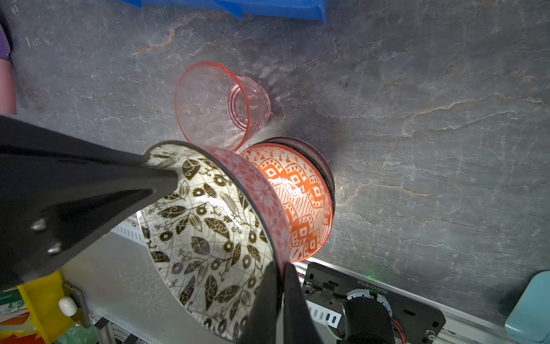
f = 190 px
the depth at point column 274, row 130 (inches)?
Approx. 10.5 inches.
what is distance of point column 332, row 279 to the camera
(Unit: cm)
Approx. 30.3 centimeters.
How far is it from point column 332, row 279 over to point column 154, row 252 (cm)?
Approx. 26.2 centimeters.
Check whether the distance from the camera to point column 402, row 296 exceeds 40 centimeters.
No.
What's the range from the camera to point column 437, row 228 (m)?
Approx. 0.242 meters.
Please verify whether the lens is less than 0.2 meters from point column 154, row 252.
Yes.
